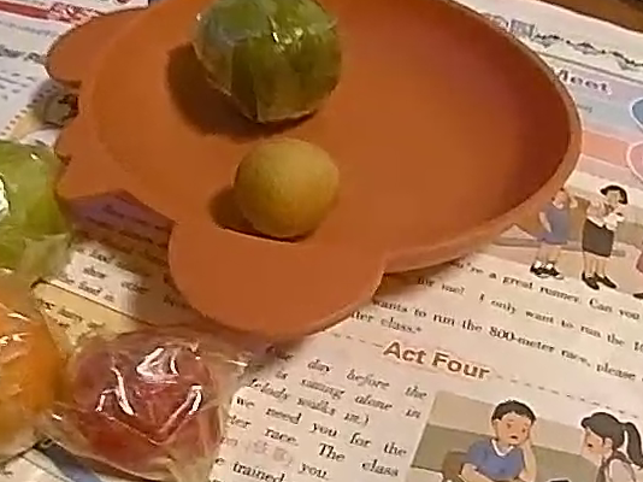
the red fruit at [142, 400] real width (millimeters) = 34
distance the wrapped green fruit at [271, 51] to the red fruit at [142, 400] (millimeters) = 113
